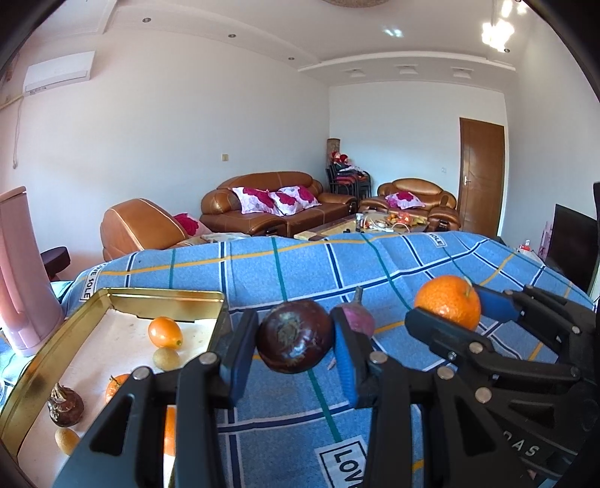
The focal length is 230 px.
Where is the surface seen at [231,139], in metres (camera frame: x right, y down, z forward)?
(-0.793, -1.493, 2.579)

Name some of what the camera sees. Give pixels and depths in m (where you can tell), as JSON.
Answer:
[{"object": "leather sofa", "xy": [259, 222], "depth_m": 2.045}, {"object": "blue plaid cloth", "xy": [394, 270], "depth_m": 0.325}, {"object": "gold tray", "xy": [49, 338]}, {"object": "dark purple fruit", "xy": [294, 336], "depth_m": 0.100}]

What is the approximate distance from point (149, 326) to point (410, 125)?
175.21 inches

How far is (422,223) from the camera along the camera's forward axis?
1.993 meters

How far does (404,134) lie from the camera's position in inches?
131.00

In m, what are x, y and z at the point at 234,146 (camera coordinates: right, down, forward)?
(-0.758, -1.416, 2.648)

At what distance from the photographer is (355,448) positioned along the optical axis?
0.392ft

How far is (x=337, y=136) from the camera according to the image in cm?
406.5

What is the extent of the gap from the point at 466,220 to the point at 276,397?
14.362 ft

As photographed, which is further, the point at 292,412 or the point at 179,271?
the point at 179,271

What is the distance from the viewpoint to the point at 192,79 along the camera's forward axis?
1873mm

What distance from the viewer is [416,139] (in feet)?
10.580

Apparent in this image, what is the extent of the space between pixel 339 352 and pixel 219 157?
2899 millimetres

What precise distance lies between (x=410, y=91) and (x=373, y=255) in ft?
14.610

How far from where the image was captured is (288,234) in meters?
2.295

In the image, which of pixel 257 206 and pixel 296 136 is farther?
pixel 296 136

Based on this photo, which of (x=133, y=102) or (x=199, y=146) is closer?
(x=133, y=102)

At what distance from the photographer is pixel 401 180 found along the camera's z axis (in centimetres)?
336.0
